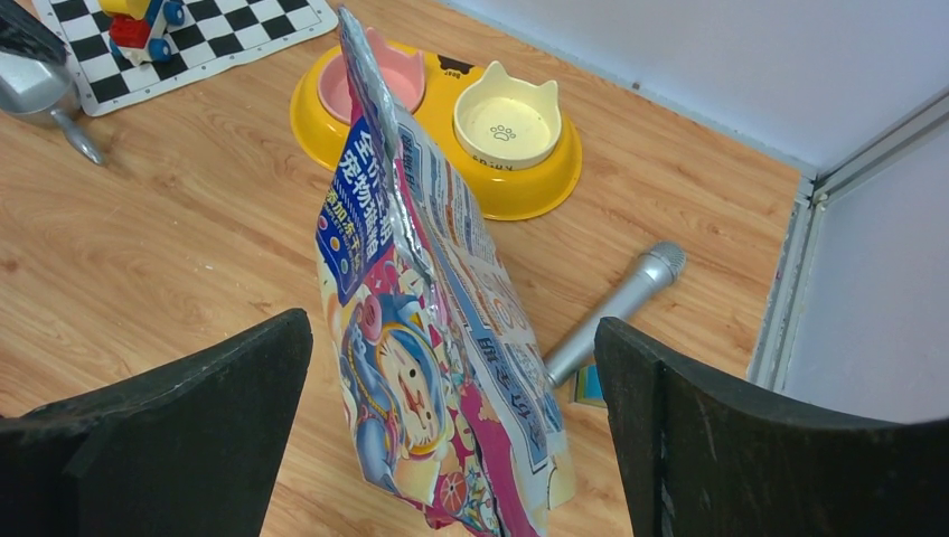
Along the approach vector, what's the offset from the TCP to the silver microphone? Use cm. Leave out the unit.
=> 25.3
is the silver microphone on the gripper's right side
=> yes
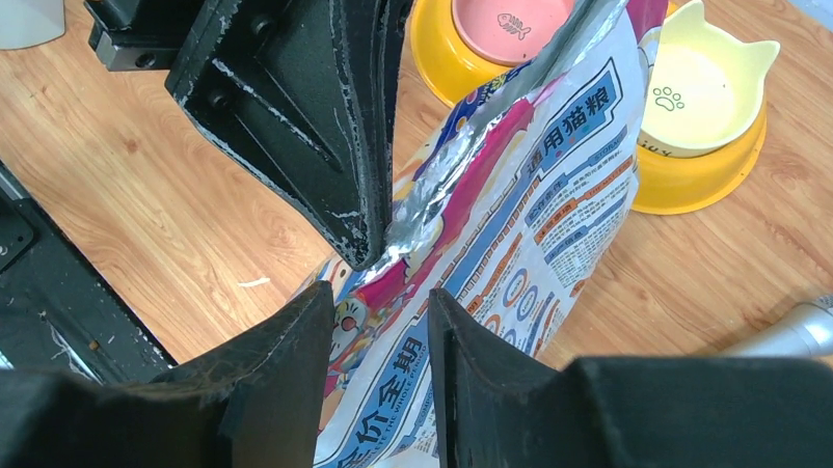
Along the approach vector, what's the offset from the TCP to the silver microphone? Use cm. Leave out the unit.
=> 9.8
is the silver microphone on the gripper's right side
=> yes
